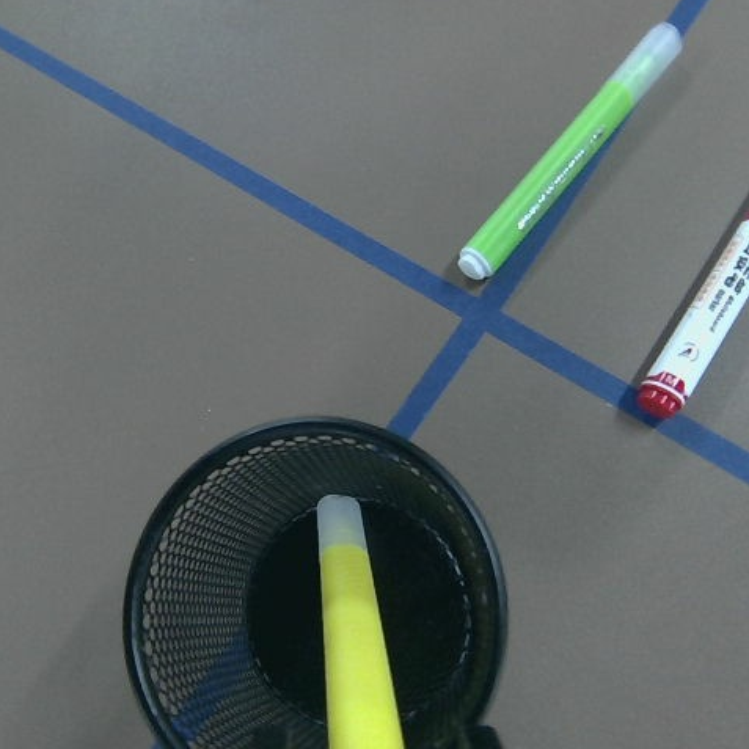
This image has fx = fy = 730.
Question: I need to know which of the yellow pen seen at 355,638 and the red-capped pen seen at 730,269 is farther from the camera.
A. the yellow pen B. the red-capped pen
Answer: B. the red-capped pen

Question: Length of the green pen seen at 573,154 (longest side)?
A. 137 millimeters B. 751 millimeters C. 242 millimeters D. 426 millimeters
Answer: A. 137 millimeters

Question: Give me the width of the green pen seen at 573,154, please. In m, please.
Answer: 0.016 meters.

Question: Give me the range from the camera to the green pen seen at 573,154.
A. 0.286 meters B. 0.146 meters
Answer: A. 0.286 meters

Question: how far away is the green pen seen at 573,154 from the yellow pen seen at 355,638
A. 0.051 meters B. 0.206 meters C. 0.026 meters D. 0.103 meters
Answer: B. 0.206 meters

